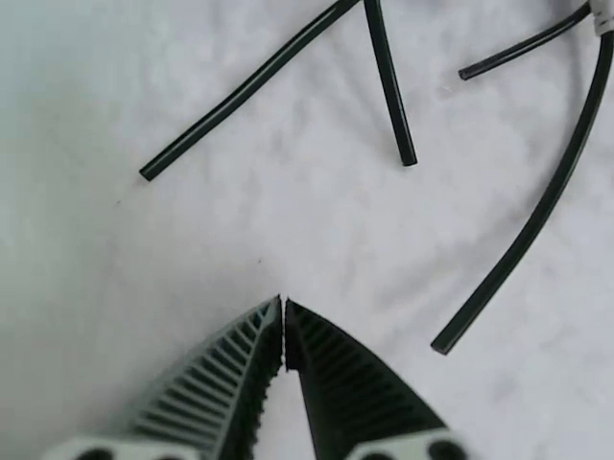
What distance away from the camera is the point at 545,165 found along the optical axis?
145mm

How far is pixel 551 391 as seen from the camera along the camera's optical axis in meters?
0.134

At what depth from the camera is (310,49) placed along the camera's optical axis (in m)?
0.156

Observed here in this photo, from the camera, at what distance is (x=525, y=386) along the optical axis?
5.32 inches

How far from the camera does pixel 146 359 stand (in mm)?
145

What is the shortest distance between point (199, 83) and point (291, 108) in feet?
0.121

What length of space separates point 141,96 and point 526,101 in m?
0.138

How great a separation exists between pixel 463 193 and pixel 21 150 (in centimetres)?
16.2

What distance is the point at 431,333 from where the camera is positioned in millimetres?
139

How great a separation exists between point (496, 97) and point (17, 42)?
0.602ft

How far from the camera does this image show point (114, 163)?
160 mm

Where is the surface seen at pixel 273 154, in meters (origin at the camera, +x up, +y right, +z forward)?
(0.028, -0.012, 0.154)

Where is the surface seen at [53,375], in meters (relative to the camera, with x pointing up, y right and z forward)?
(-0.049, -0.088, 0.150)

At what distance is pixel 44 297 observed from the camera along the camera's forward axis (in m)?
0.154

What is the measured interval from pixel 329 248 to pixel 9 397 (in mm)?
122

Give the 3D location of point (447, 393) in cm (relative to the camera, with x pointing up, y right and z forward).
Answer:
(-5.0, 4.4, 13.5)

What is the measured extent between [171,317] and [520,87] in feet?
0.471

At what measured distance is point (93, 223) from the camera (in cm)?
15.7
